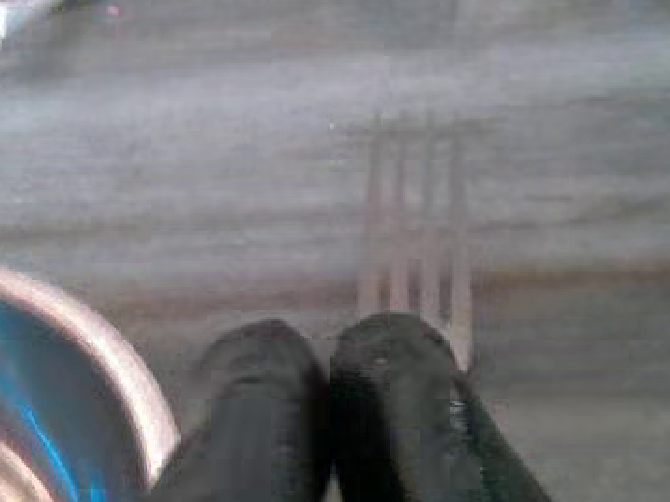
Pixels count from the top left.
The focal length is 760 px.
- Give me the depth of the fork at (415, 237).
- It's roughly 0.180 m from the lens.
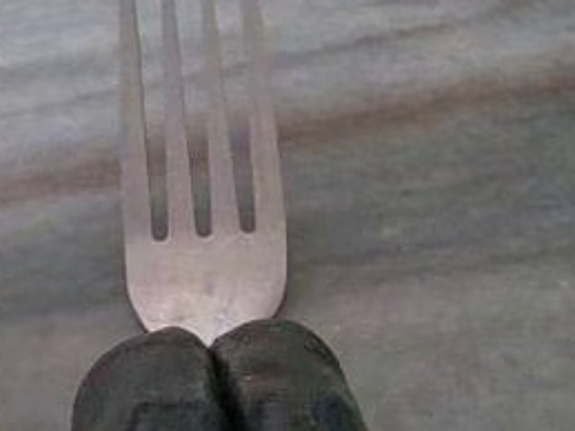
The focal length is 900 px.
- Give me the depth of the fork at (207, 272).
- It's roughly 0.121 m from the lens.
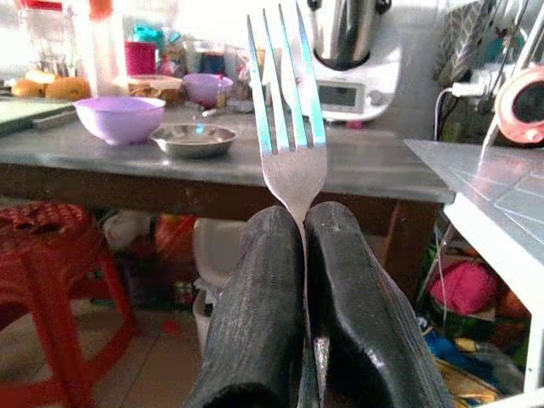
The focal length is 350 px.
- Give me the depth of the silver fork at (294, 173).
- It's roughly 0.107 m from the lens.
